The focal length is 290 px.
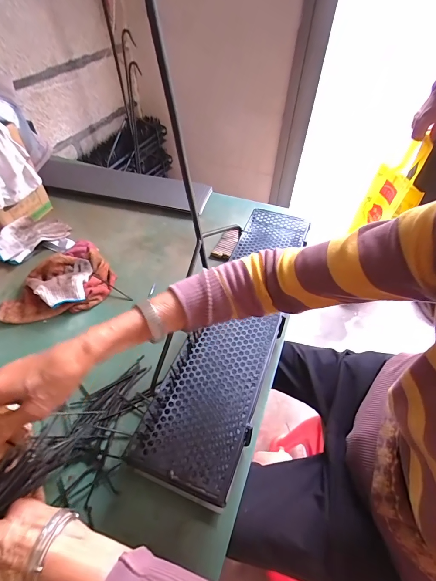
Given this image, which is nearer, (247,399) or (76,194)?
(247,399)

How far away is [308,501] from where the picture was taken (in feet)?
1.54

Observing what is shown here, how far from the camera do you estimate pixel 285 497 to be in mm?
480

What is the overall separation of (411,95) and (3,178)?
121.5 cm

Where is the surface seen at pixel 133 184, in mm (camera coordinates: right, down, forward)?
(-310, -388, 1069)

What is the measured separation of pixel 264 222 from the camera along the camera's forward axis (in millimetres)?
722

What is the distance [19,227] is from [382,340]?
1.38m

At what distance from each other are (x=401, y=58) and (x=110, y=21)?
1.15 metres

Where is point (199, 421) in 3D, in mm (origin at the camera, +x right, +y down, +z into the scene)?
(-27, 192, 429)

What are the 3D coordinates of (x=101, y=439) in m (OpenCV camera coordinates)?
(-0.190, 0.243, 0.476)

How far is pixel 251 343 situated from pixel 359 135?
0.97 metres

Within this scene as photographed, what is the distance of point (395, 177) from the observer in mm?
1031

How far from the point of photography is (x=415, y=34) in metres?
0.66

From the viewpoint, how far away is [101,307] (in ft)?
2.17

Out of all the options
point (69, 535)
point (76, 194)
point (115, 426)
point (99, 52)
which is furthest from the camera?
point (99, 52)

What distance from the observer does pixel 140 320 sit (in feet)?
1.08

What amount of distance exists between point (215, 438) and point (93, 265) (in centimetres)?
51.6

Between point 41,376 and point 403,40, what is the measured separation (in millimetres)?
953

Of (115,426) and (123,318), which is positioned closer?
(123,318)

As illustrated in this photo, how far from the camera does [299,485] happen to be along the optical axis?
496 mm

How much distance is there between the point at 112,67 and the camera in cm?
139.7

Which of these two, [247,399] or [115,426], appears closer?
[247,399]

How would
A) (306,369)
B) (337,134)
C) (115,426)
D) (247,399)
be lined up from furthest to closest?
(337,134)
(306,369)
(115,426)
(247,399)
